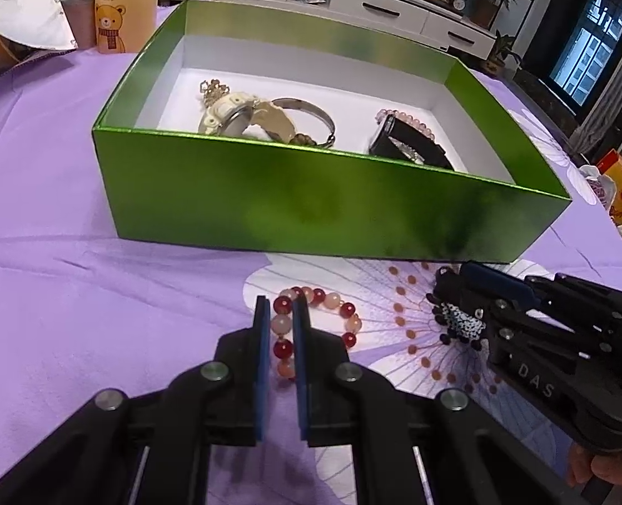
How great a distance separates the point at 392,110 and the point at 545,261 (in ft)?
0.670

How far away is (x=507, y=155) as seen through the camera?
0.783 ft

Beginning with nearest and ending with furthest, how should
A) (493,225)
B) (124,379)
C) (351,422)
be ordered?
(351,422)
(124,379)
(493,225)

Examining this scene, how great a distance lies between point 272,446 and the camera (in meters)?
0.130

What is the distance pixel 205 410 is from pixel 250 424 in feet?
0.036

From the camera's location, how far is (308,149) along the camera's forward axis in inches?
5.08

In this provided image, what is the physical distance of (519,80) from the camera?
2287mm

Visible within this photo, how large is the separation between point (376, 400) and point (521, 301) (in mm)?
144

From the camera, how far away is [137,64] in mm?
141

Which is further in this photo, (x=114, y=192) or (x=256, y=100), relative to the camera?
(x=256, y=100)

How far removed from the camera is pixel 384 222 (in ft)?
0.566

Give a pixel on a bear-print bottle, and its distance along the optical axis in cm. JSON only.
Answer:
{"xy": [124, 0], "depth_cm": 22.6}

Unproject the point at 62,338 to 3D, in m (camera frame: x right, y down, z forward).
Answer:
(-0.113, 0.044, 0.124)

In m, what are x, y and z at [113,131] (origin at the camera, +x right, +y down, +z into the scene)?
(-0.075, -0.045, 0.108)

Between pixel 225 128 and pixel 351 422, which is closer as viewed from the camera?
pixel 351 422

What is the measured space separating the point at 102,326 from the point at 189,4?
260 millimetres

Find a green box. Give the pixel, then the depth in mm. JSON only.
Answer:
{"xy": [334, 204], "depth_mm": 157}

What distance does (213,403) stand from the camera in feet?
0.245

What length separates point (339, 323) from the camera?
6.83 inches

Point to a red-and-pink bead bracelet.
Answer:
(337, 302)
